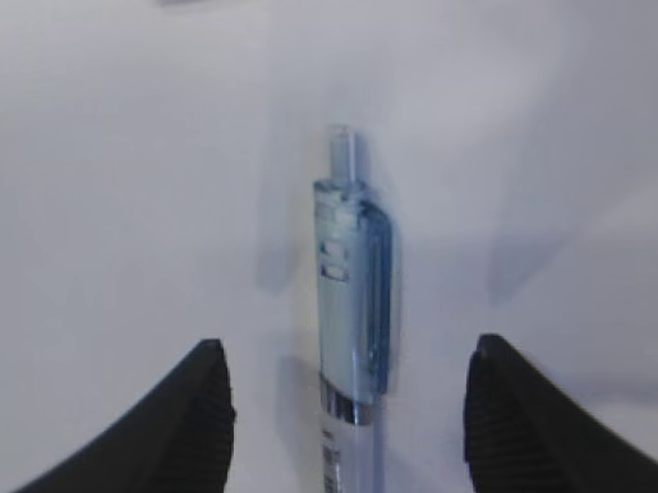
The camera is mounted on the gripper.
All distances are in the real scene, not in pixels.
From the point at (161, 14) to the point at (412, 70) it is 2 inches.
The distance between the camera and the point at (412, 70) comes out to 5 inches.
From where the picture was taken, the point at (583, 240) is about 5 inches away.
The distance between the camera and the point at (312, 303) comes out to 5 inches.
